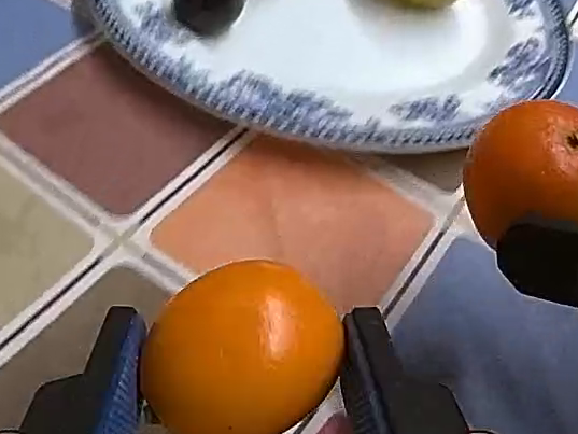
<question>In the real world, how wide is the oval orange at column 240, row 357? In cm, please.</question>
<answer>3.6 centimetres</answer>
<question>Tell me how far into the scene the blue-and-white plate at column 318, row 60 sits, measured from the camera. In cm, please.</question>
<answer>25.5 centimetres</answer>
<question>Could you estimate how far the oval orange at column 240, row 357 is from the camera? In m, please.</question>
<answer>0.104 metres</answer>
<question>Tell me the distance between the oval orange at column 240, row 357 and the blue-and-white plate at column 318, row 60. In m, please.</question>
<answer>0.168 metres</answer>
